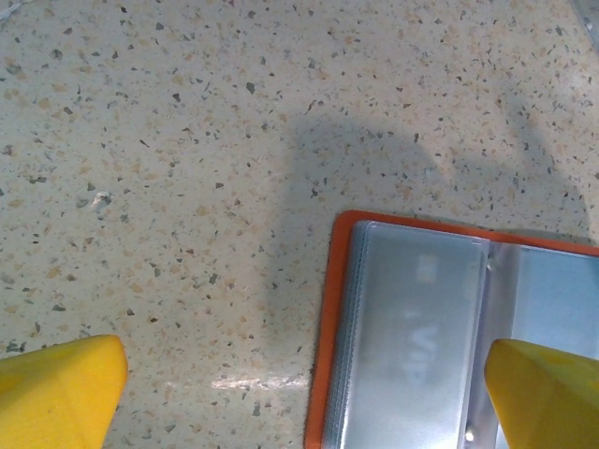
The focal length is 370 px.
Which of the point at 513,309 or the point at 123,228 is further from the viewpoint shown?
the point at 513,309

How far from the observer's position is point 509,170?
0.17 meters

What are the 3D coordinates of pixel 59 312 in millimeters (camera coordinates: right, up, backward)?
(-83, -31, -124)

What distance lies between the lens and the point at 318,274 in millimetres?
147

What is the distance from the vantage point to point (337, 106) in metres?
0.15

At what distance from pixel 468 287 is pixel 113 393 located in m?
0.13

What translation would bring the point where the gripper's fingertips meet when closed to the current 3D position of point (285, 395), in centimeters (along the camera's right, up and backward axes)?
(-0.7, -3.3, -5.0)

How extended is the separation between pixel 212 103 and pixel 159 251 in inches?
2.31

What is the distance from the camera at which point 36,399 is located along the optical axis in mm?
65

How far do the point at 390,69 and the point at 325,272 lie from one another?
0.298ft

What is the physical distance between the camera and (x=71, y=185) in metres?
0.13

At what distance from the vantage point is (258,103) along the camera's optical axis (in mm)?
142

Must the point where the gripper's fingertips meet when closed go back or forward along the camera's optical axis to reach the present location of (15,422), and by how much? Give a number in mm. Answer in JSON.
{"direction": "back", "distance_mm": 32}

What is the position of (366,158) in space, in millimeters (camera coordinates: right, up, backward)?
(28, 27, -152)

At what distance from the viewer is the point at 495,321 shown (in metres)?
0.15

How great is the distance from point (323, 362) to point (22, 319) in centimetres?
10.8

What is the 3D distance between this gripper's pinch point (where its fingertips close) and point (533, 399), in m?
0.05

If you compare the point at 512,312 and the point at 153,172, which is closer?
the point at 153,172

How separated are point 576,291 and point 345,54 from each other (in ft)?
0.49

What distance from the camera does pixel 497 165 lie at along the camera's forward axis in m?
0.17

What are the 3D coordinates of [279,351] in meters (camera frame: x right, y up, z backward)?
(-0.008, -0.050, -0.143)

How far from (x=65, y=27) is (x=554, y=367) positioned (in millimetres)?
173

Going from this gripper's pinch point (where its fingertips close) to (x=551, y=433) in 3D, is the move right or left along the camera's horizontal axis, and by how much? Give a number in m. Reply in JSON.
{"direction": "right", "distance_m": 0.048}

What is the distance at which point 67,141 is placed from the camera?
125 millimetres

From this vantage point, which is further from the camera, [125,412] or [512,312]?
[512,312]
